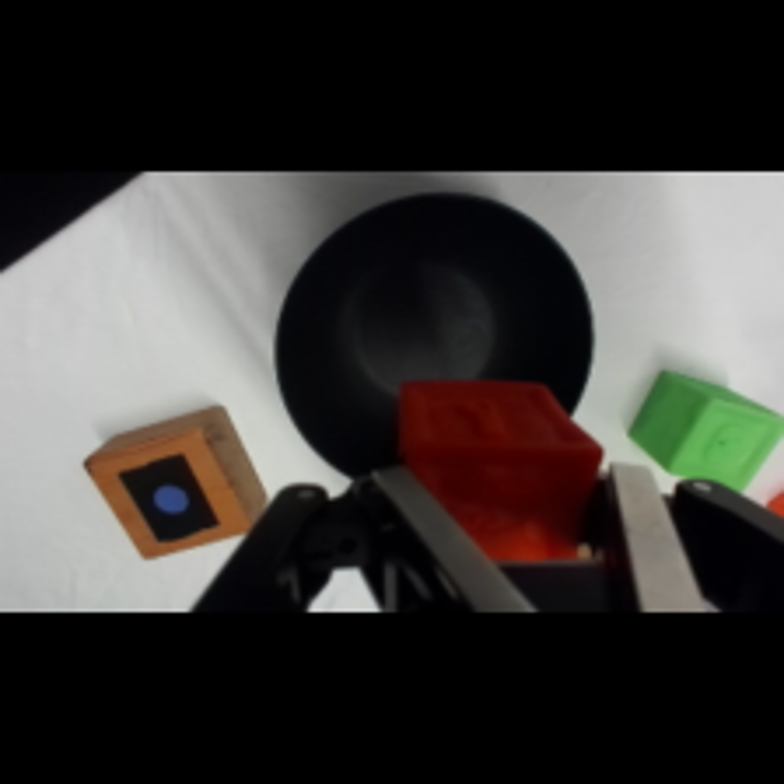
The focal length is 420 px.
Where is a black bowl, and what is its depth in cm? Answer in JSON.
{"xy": [421, 288], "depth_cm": 27.4}
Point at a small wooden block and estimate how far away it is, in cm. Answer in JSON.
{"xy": [187, 484], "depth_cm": 28.2}
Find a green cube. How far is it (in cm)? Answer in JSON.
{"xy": [691, 428], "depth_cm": 26.2}
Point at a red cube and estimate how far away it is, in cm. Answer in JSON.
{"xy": [505, 460], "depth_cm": 11.6}
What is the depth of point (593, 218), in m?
0.262
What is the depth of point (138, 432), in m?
0.297
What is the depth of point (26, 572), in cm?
35.1
